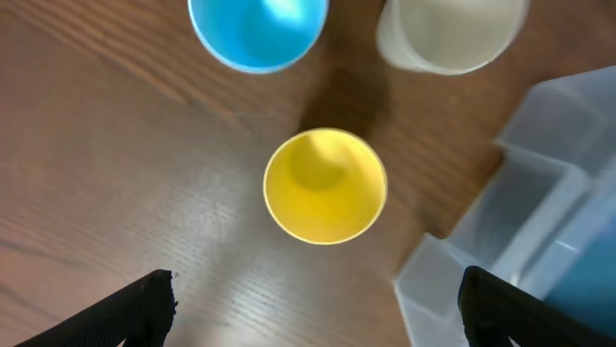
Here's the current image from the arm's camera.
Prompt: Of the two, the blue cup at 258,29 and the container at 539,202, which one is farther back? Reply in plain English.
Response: In this photo, of the blue cup at 258,29 and the container at 539,202, the more distant one is the blue cup.

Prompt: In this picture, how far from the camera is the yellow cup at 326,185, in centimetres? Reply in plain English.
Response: Measured from the camera, the yellow cup at 326,185 is 28.0 cm away.

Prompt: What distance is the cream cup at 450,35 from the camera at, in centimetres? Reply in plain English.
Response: The distance between the lens and the cream cup at 450,35 is 23.0 cm.

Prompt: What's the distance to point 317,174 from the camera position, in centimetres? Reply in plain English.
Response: Relative to the camera, point 317,174 sits at a depth of 27.8 cm.

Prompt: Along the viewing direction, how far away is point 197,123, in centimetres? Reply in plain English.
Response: Looking through the camera, point 197,123 is about 26.6 cm away.

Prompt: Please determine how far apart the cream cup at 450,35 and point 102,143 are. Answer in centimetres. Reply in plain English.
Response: Straight-line distance, the cream cup at 450,35 to point 102,143: 29.5 cm.

